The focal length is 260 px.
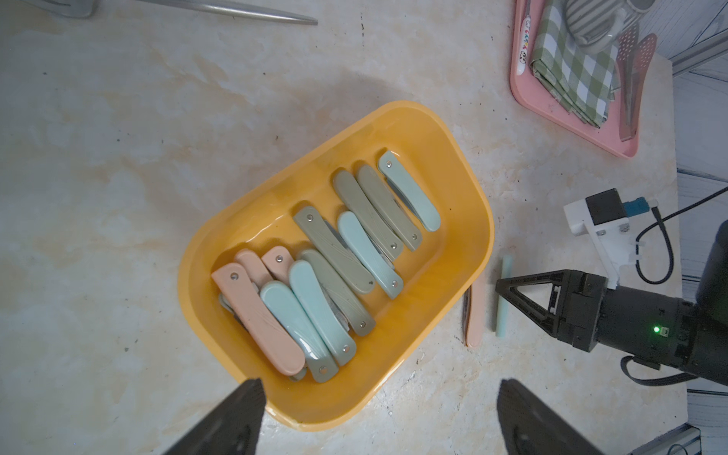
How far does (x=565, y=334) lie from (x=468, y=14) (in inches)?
14.93

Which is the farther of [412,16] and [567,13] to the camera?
[567,13]

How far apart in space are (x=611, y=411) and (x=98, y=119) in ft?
2.400

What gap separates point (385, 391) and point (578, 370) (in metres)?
0.329

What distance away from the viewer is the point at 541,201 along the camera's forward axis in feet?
1.231

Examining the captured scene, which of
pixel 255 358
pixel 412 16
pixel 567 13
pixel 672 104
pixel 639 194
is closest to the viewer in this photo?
pixel 255 358

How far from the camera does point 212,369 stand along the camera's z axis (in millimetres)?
212

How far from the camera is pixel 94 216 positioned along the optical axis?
194 mm

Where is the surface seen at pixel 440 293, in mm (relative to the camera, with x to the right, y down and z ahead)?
(73, 59, 240)

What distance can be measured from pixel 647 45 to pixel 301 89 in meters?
0.629

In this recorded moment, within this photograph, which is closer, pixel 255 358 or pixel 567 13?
pixel 255 358

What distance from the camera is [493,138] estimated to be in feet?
1.142

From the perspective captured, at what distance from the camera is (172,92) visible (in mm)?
218

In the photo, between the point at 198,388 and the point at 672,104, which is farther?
the point at 672,104

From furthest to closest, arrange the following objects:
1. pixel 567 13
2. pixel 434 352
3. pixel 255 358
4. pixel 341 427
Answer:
pixel 567 13
pixel 434 352
pixel 341 427
pixel 255 358

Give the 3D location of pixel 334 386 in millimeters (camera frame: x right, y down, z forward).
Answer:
(-25, 127, 216)

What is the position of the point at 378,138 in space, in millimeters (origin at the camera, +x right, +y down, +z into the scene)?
(15, -84, 264)

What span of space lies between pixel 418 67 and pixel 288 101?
162 millimetres

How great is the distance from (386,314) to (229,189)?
18.4cm

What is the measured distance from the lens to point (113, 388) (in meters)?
0.189

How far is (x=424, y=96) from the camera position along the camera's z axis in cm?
31.1

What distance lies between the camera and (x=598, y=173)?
43.5 cm

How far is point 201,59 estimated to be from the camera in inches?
8.97
